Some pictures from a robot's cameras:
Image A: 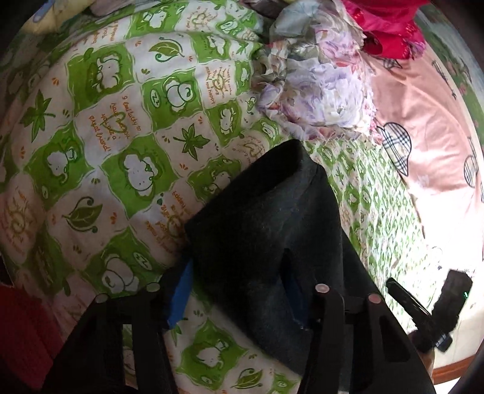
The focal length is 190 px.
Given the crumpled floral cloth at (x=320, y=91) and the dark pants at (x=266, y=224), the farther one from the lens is the crumpled floral cloth.
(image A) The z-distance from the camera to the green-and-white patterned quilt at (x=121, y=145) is 0.100 meters.
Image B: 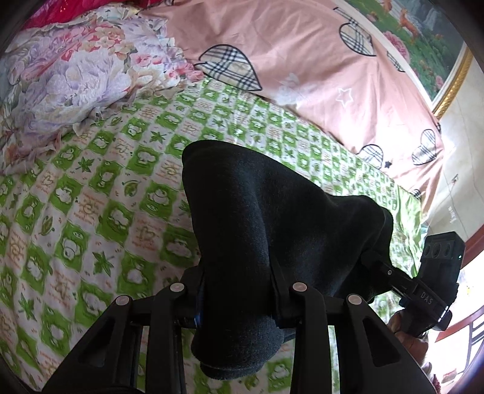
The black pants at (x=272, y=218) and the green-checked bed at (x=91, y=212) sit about 0.191 meters from each other.
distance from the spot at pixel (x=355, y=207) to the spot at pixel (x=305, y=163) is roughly 0.252 meters
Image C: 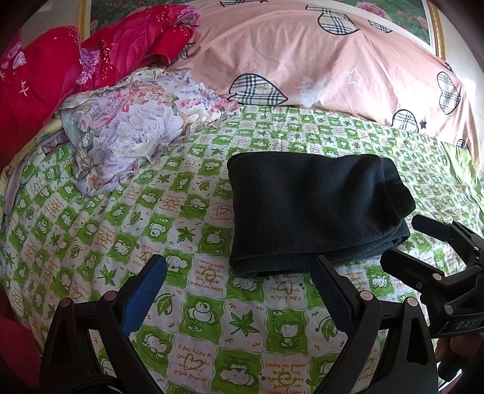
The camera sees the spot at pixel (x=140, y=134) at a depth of 0.326 meters.
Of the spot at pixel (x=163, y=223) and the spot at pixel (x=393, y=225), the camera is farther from the spot at pixel (x=163, y=223).
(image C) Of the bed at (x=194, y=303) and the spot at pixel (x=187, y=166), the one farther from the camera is the spot at pixel (x=187, y=166).
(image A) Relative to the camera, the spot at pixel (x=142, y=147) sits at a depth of 0.109 meters.
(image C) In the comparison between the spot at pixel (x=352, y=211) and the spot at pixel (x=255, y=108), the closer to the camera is the spot at pixel (x=352, y=211).
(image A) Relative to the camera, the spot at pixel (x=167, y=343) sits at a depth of 0.084 meters.
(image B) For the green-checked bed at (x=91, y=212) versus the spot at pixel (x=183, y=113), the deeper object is the spot at pixel (x=183, y=113).
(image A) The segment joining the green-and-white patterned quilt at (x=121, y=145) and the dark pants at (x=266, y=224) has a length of 0.102 meters.
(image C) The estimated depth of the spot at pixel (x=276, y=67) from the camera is 0.425 meters.
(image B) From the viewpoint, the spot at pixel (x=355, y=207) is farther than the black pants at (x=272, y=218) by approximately 0.033 meters.
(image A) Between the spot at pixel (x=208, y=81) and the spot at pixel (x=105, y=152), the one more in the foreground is the spot at pixel (x=105, y=152).
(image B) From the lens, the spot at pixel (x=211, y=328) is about 0.077 meters away.
